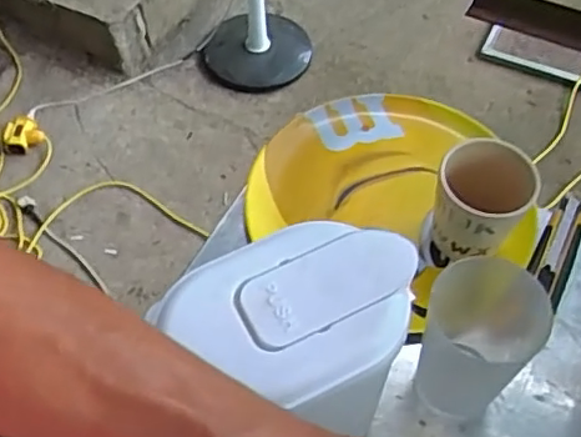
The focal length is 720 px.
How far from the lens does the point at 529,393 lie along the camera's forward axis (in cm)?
54.7

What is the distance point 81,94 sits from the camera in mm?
1750

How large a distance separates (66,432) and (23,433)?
2.2 cm

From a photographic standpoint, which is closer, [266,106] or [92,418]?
[92,418]

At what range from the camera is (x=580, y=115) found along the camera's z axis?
169.6cm

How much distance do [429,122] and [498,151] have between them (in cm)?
12.5

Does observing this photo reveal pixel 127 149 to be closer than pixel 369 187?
No

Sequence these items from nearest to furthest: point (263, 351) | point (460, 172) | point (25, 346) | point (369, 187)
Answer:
point (25, 346), point (263, 351), point (460, 172), point (369, 187)

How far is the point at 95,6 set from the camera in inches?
66.12

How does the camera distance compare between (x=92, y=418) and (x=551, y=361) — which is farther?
(x=551, y=361)

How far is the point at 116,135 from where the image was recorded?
1.682 m

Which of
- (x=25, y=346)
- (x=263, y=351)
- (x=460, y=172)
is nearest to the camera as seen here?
(x=25, y=346)

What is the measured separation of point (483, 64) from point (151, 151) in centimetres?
86.3

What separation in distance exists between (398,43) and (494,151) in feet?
4.645

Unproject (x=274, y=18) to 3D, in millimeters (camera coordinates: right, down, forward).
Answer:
(-41, -530, 1895)

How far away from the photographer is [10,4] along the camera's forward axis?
69.55 inches

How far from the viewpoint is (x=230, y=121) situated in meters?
1.714

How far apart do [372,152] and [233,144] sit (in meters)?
1.025

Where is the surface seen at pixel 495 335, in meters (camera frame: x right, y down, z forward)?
(0.133, 0.075, 0.467)

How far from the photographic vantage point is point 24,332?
0.277 meters

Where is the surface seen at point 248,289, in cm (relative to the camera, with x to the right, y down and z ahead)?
(-2.2, 3.8, 38.4)

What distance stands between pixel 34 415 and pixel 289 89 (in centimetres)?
162.6

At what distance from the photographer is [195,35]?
191.8 cm
